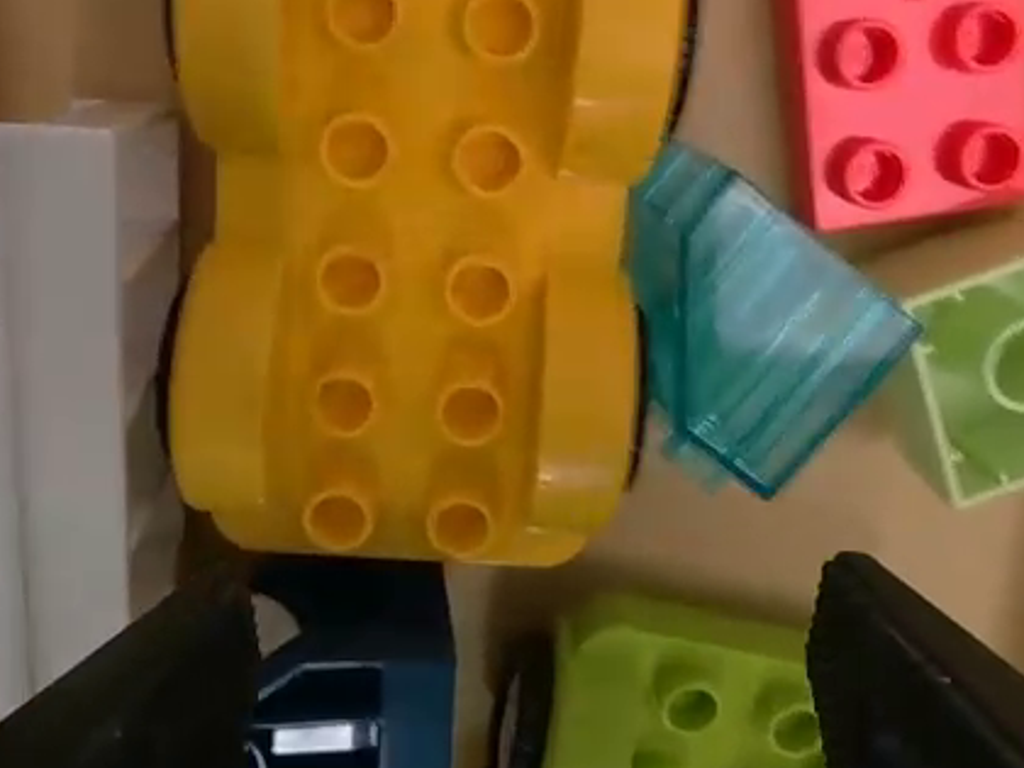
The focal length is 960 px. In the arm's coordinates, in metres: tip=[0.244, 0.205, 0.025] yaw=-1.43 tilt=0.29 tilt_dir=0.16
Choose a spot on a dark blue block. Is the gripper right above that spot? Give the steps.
Dark blue block: at (347, 700)
Where the gripper would land: (538, 504)
Offset right in the image ≈ -0.025 m
Offset up in the image ≈ -0.027 m
Image right, in the arm's axes = (cos(yaw), sin(yaw)) = (cos(-1.43), sin(-1.43)) = (0.140, -0.990)
Image up, in the arm's axes = (-sin(yaw), cos(yaw)) = (0.990, 0.140)
Move = offset right × image right + offset up × image up = -0.025 × (0.140, -0.990) + (-0.027) × (0.990, 0.140) = (-0.030, 0.021) m
Target = tip + move = (0.244, 0.205) + (-0.030, 0.021) = (0.214, 0.226) m
Distance to move = √((-0.030)² + 0.021²) = 0.037 m
Lined up (within 0.02 m)? 0.037 ≥ 0.02, so no
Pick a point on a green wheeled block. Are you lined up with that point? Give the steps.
Green wheeled block: at (696, 725)
Where the gripper would land: (538, 504)
Offset right in the image ≈ 0.023 m
Offset up in the image ≈ -0.040 m
Image right, in the arm's axes = (cos(yaw), sin(yaw)) = (cos(-1.43), sin(-1.43)) = (0.140, -0.990)
Image up, in the arm's axes = (-sin(yaw), cos(yaw)) = (0.990, 0.140)
Move = offset right × image right + offset up × image up = 0.023 × (0.140, -0.990) + (-0.040) × (0.990, 0.140) = (-0.036, -0.028) m
Target = tip + move = (0.244, 0.205) + (-0.036, -0.028) = (0.208, 0.177) m
Distance to move = √((-0.036)² + (-0.028)²) = 0.046 m
Lined up (within 0.02 m)? 0.046 ≥ 0.02, so no
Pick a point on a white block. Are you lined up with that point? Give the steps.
White block: at (76, 381)
Where the gripper would land: (538, 504)
Offset right in the image ≈ -0.051 m
Offset up in the image ≈ 0.020 m
Image right, in the arm's axes = (cos(yaw), sin(yaw)) = (cos(-1.43), sin(-1.43)) = (0.140, -0.990)
Image up, in the arm's axes = (-sin(yaw), cos(yaw)) = (0.990, 0.140)
Move = offset right × image right + offset up × image up = -0.051 × (0.140, -0.990) + 0.020 × (0.990, 0.140) = (0.013, 0.053) m
Target = tip + move = (0.244, 0.205) + (0.013, 0.053) = (0.257, 0.258) m
Distance to move = √(0.013² + 0.053²) = 0.055 m
Lined up (within 0.02 m)? 0.055 ≥ 0.02, so no
